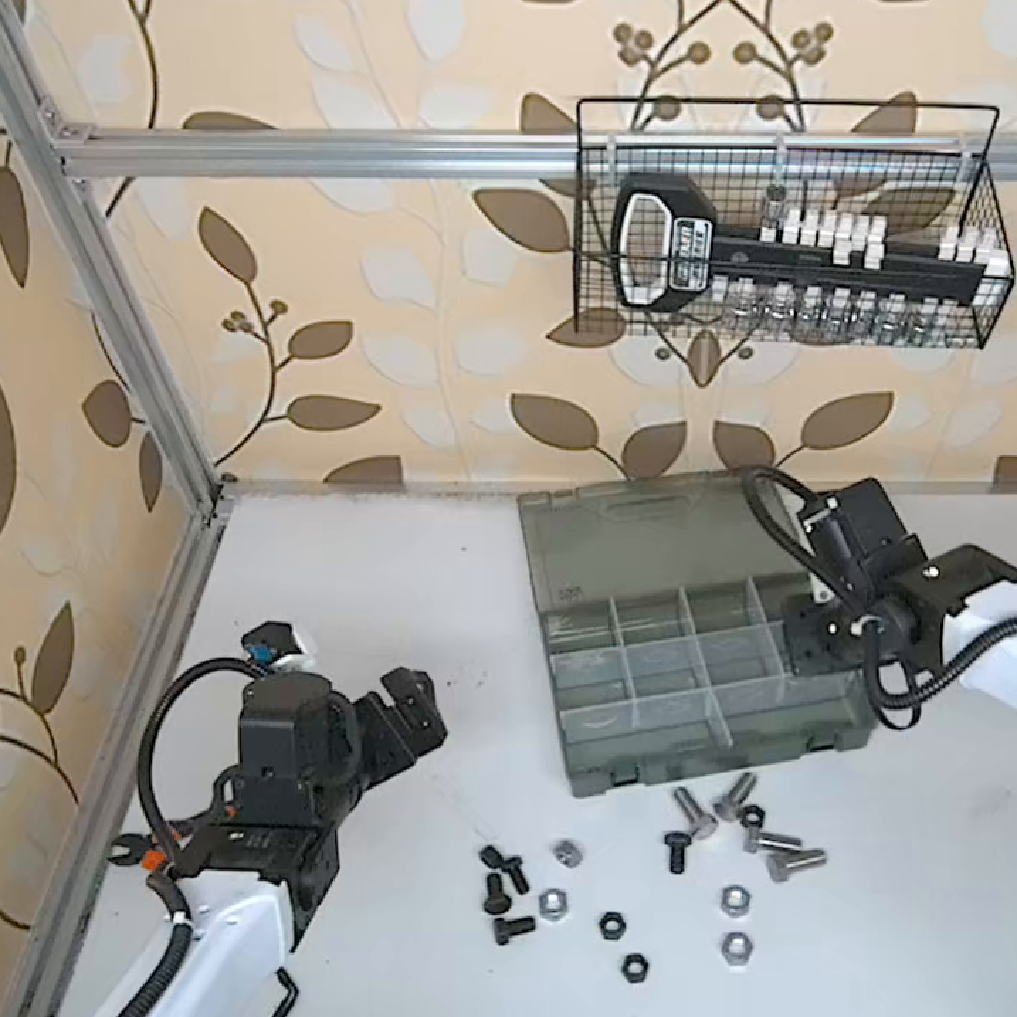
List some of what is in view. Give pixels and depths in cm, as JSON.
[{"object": "socket set rail", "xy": [787, 274], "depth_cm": 85.8}]
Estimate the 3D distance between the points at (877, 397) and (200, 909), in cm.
88.2
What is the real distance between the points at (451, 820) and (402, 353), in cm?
50.1
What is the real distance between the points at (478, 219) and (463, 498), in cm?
33.5
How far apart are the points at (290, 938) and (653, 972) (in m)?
0.369
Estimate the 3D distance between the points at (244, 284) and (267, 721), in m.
0.595
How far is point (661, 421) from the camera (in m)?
1.187
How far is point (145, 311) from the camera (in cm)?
108.6
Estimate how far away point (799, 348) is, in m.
1.125
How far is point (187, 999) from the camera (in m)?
0.504
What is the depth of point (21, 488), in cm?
92.0
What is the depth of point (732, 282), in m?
0.883
